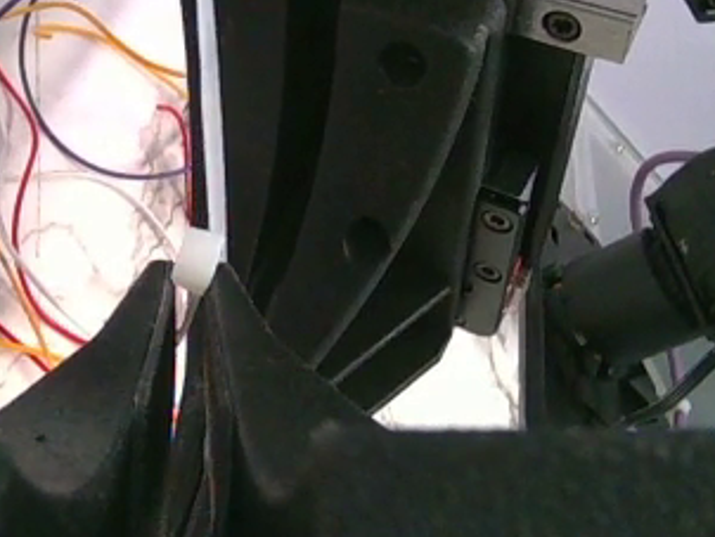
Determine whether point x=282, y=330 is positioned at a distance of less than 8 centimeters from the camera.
no
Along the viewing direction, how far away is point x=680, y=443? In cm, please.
3.7 centimeters
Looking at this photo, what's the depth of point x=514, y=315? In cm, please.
50.8 centimeters
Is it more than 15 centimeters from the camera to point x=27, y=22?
yes
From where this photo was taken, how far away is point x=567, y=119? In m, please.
0.175 meters
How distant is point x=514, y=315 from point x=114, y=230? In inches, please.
10.3 inches
